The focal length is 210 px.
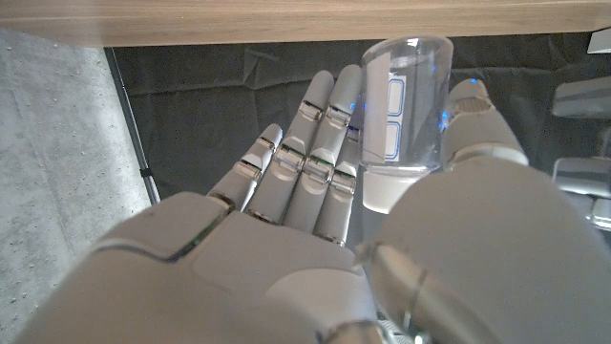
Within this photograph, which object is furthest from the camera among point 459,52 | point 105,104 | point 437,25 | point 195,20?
point 105,104

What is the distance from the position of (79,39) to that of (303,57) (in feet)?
1.697

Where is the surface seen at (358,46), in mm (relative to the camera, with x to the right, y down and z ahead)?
(126, -317, 547)

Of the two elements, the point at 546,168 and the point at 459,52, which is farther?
the point at 546,168

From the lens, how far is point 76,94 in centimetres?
54.2

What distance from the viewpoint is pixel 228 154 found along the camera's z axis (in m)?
0.651

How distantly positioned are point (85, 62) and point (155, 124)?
19.9 cm

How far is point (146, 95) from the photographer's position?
0.616 m

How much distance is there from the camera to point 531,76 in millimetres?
560

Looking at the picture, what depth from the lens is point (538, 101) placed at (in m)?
0.576

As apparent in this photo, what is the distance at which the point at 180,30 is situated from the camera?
45.0cm

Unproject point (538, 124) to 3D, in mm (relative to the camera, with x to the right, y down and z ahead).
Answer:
(640, -141, 592)

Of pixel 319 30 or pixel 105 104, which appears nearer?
pixel 319 30

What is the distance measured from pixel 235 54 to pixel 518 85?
761mm

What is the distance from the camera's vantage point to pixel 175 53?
1.897ft

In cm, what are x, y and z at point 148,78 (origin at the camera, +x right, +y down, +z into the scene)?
(-45.7, -26.4, 60.3)

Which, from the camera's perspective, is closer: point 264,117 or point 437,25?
point 437,25

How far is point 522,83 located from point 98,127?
1.163 m

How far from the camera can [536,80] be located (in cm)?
56.3

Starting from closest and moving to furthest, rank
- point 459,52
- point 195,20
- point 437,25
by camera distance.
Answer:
point 195,20 → point 437,25 → point 459,52

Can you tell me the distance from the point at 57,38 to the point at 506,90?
1098 millimetres

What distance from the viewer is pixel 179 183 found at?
2.272 ft

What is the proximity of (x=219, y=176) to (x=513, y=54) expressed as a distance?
0.870 meters
